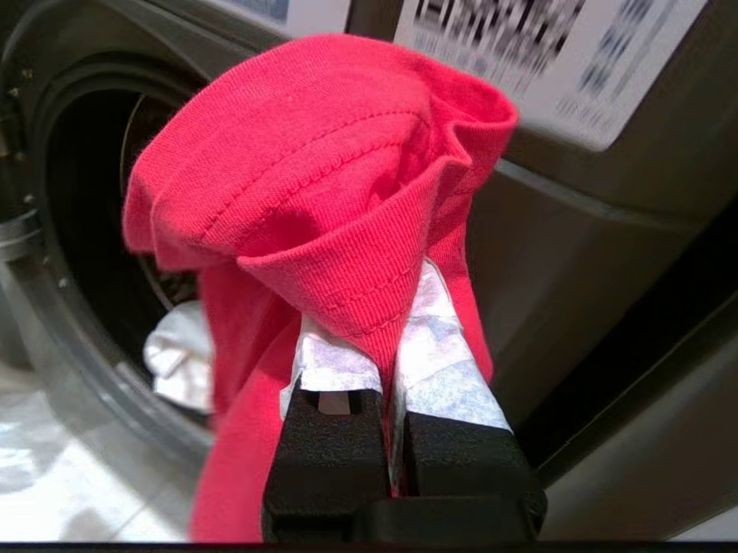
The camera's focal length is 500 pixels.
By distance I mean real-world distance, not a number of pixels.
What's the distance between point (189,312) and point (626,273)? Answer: ~20.0 in
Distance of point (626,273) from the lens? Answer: ~9.6 in
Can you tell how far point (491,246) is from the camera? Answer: ~10.2 in
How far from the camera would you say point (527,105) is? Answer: ~8.5 in
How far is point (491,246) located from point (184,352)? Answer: ~17.8 in
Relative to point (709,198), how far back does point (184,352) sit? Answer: ~14.9 in
